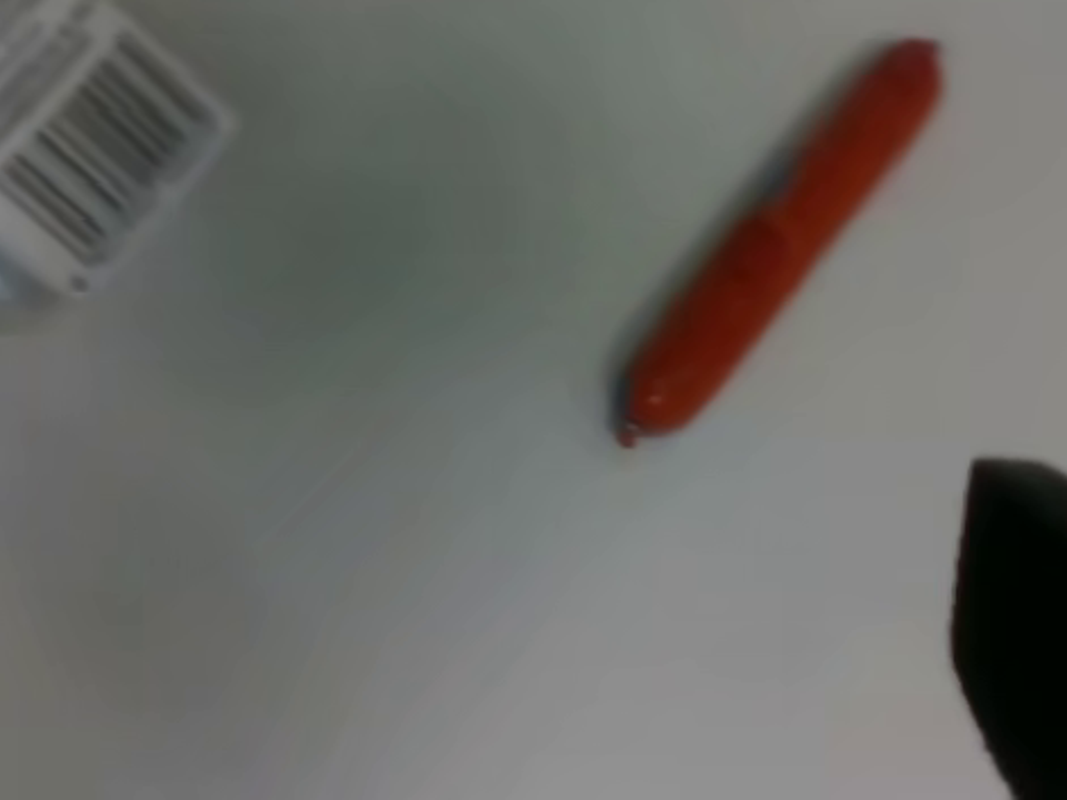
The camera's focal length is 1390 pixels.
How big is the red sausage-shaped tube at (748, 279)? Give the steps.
Actual span ≈ 16.6 cm
Edge pixels: (621, 442), (934, 43)
Span in pixels = sqrt((934 - 621)^2 + (442 - 43)^2) = 507 px
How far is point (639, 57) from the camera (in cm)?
46.6
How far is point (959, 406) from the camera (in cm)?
43.1
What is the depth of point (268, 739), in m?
0.39
